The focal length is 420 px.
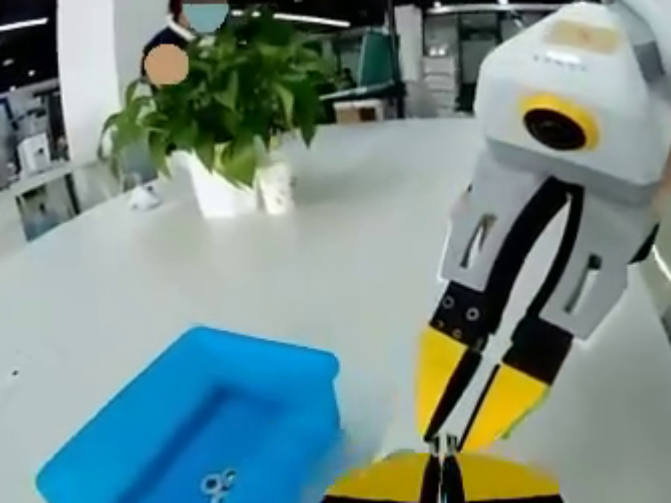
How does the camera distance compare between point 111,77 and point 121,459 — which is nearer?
point 121,459

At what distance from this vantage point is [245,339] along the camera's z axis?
270 mm

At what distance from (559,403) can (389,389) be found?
0.378 ft

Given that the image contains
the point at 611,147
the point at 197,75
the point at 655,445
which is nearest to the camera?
the point at 611,147

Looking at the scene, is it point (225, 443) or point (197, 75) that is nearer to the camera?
point (225, 443)

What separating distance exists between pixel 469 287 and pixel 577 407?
138mm

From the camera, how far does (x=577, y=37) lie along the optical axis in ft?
0.345

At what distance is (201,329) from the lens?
28.5cm

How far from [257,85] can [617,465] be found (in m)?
0.619

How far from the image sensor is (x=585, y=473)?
0.176 meters

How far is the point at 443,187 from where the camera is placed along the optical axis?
28.12 inches

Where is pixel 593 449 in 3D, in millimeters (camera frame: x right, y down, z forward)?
(142, 116, 189)

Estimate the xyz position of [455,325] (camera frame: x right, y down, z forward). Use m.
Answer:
(0.049, 0.031, 0.167)

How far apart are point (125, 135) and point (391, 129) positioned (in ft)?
3.654

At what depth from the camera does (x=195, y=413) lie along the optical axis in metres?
0.274

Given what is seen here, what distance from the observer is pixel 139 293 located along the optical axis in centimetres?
48.4

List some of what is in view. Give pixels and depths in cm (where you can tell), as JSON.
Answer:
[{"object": "blue container", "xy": [153, 471], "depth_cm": 22.8}, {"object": "potted plant", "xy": [221, 111]}]

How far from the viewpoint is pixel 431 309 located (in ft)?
1.185
